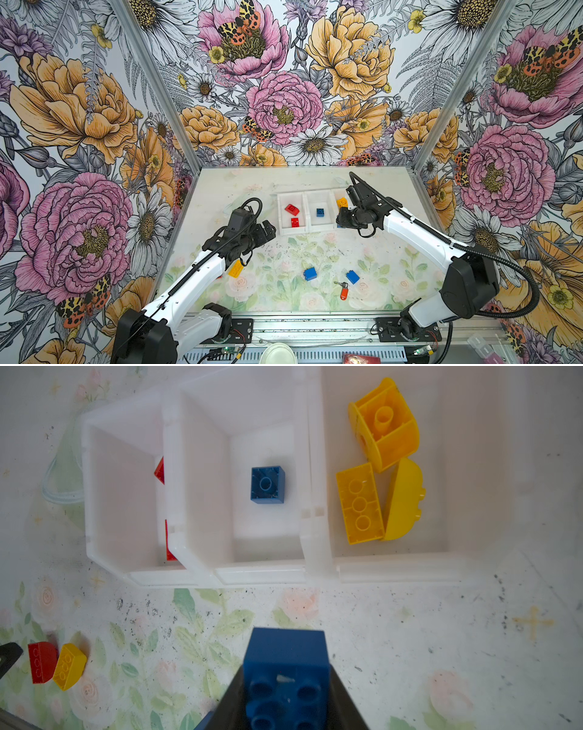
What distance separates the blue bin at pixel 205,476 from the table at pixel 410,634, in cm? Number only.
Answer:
25
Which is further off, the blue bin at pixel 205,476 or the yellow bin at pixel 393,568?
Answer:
blue bin
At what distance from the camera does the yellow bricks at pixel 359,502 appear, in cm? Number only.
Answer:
19
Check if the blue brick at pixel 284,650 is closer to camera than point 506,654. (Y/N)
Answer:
Y
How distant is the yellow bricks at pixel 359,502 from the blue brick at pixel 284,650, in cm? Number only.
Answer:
15
